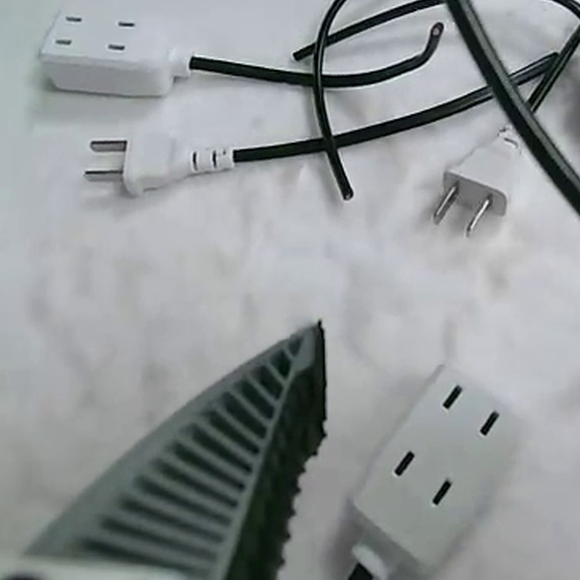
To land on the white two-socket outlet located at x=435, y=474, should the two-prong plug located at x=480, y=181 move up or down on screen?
Down

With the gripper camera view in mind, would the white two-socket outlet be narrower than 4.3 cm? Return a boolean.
True

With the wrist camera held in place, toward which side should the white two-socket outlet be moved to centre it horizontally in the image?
Left

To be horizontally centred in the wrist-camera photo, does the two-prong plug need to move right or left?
Left

